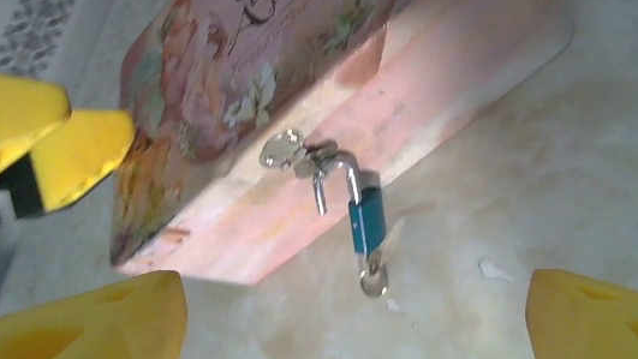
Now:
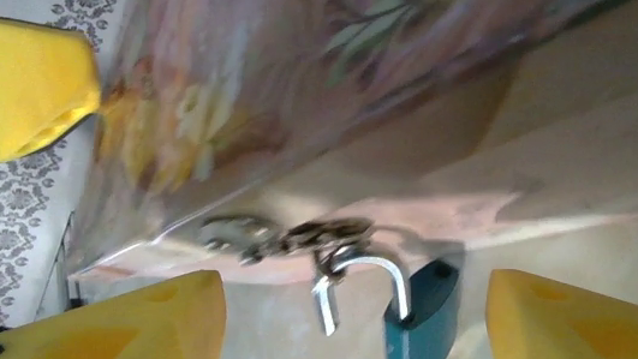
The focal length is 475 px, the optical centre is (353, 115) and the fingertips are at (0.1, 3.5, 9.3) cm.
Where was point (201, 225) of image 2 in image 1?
[264, 146]
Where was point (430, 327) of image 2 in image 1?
[375, 205]
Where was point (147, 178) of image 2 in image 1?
[209, 156]
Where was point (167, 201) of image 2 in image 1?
[236, 149]
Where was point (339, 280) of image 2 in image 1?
[325, 176]
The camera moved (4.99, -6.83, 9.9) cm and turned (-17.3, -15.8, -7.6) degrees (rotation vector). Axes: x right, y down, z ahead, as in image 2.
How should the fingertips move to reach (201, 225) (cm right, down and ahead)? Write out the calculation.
In image 1: (264, 146)
Lens distortion: small
Without the rotation = (264, 146) rotated by (17.3, 15.8, 7.6) degrees = (403, -3)
Shift in y = -3 - 225 = -228 px
Pixels from centre = -3 - 115 = -118 px
Depth = (focal length * move down - pixels from centre * move ahead) / shift = (475 * (-6.83) - (-118) * 9.9) / (-228) = (-3244.25 - (-1168.2)) / (-228) = -2076.05 / (-228) = 9.1 cm
Right of the camera = (x - centre x) * depth / focal length = (201 - 353) * 9.1 / 475 = -2.9 cm
Down from the camera = (y - centre y) * depth / focal length = (225 - 115) * 9.1 / 475 = 2.1 cm
From the fingertips = (right, down, depth) - fingertips = (-2.9, 2.1, 9.1) - (0.1, 3.5, 9.3) = (-3.0, -1.4, -0.2) cm
Between the fingers? maybe
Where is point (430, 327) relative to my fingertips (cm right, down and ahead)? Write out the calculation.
In image 1: (375, 205)
Lens distortion: small
Without the rotation = (375, 205) rotated by (17.3, 15.8, 7.6) degrees = (508, 72)
Shift in y = 72 - 327 = -255 px
Pixels from centre = 72 - 115 = -43 px
Depth = (focal length * move down - pixels from centre * move ahead) / shift = (475 * (-6.83) - (-43) * 9.9) / (-255) = (-3244.25 - (-425.7)) / (-255) = -2818.55 / (-255) = 11.1 cm
Right of the camera = (x - centre x) * depth / focal length = (430 - 353) * 11.1 / 475 = 1.8 cm
Down from the camera = (y - centre y) * depth / focal length = (327 - 115) * 11.1 / 475 = 5.0 cm
From the fingertips = (right, down, depth) - fingertips = (1.8, 5.0, 11.1) - (0.1, 3.5, 9.3) = (1.7, 1.5, 1.8) cm
Between the fingers? no
